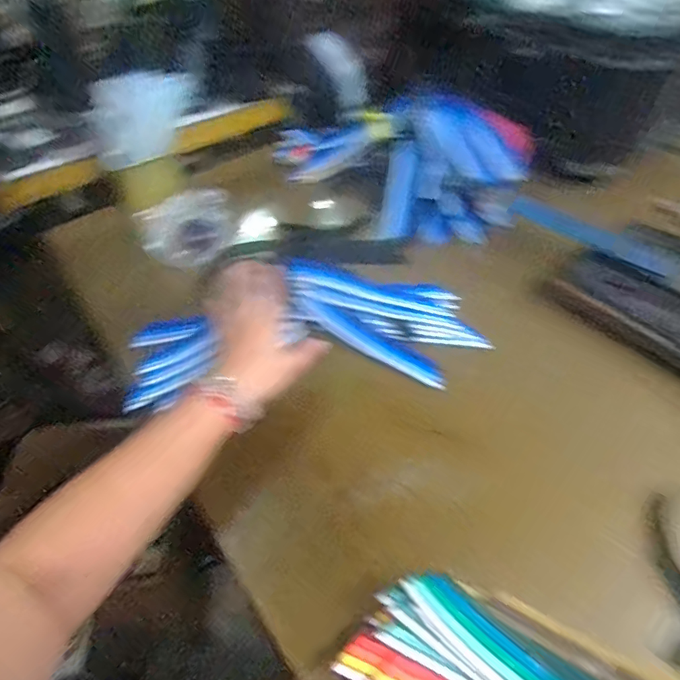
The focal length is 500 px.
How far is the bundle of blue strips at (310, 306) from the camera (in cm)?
56.5
